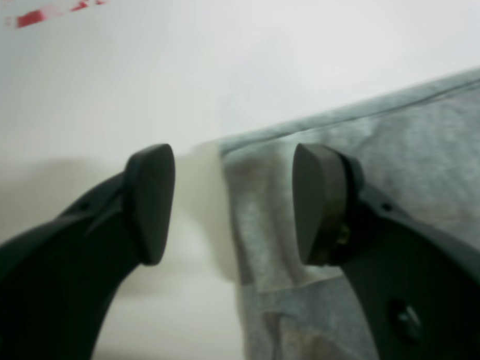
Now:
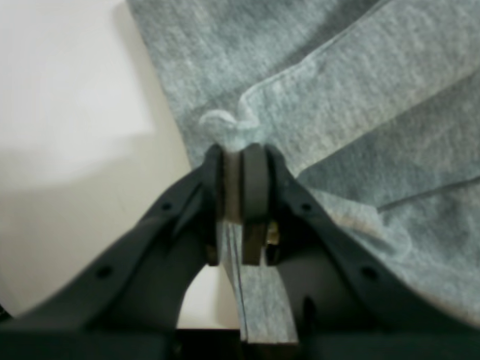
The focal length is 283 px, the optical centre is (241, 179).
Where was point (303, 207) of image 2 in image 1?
on the gripper
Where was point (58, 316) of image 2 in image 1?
on the gripper
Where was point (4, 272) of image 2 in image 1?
out of view
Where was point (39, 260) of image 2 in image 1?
out of view
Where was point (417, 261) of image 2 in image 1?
out of view
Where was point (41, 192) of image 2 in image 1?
hidden
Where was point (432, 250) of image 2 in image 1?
out of view
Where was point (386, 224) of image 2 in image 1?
out of view
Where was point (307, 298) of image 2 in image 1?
on the gripper
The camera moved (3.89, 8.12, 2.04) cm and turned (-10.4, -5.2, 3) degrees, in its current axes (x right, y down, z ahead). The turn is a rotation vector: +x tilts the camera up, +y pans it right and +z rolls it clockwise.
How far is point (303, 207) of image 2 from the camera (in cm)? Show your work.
Match in image 1: it moves with the camera, so can't triangulate
Depth ≈ 8.7 cm
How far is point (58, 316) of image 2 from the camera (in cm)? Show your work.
Match in image 1: it moves with the camera, so can't triangulate
Depth ≈ 5.1 cm
